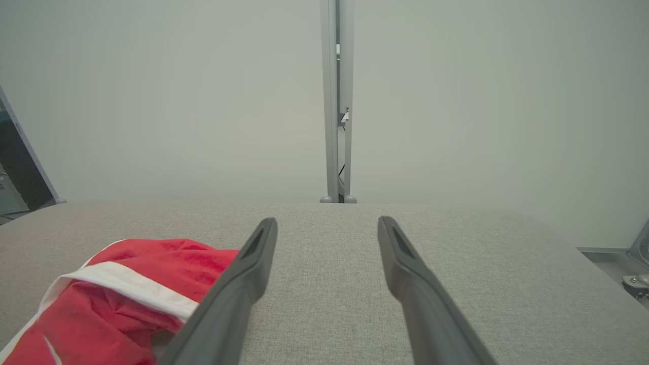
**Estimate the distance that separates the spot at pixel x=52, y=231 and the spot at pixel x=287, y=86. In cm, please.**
It comes to 56.6 centimeters.

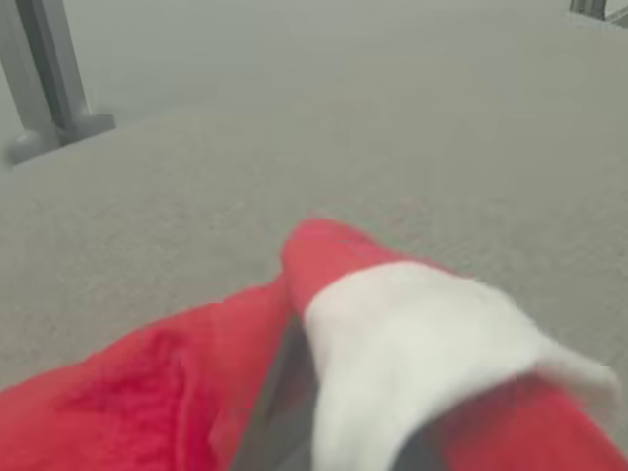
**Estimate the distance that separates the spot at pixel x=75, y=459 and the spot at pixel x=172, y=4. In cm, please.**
It comes to 61.7 centimeters.

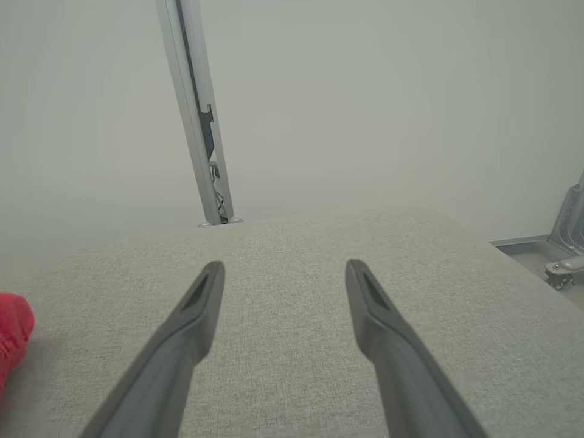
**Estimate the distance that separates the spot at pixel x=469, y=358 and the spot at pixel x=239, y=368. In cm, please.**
It comes to 16.6 centimeters.

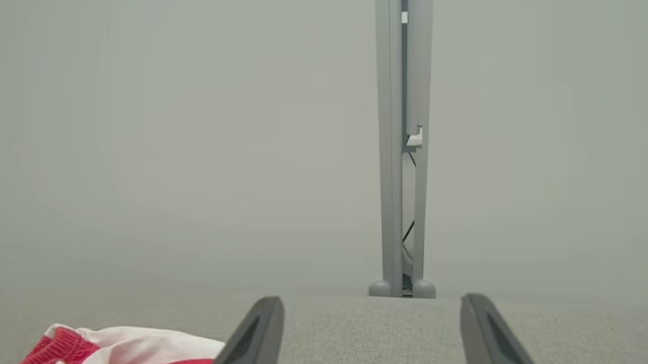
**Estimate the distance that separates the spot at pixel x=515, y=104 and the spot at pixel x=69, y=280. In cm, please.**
It comes to 84.9 centimeters.

